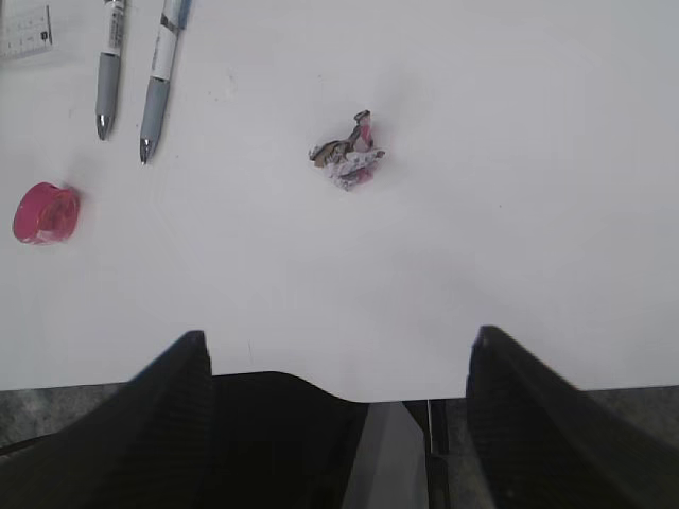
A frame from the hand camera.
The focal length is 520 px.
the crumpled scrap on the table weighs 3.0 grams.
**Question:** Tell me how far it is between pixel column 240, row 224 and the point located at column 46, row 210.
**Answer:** 4.8 in

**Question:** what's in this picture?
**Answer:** a white tabletop seen from above with two pens, a small round pinkish-red object, a crumpled bit of wrapper or scrap, and a clear item at the corner, with dark blurry gripper fingers at the bottom.

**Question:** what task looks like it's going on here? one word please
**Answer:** tidying

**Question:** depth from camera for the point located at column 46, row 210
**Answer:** 13.2 in

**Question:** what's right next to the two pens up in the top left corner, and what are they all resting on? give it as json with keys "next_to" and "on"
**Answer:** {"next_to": "a small clear item with markings", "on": "white table"}

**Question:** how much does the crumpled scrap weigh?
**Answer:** the crumpled scrap weighs 3.0 grams.

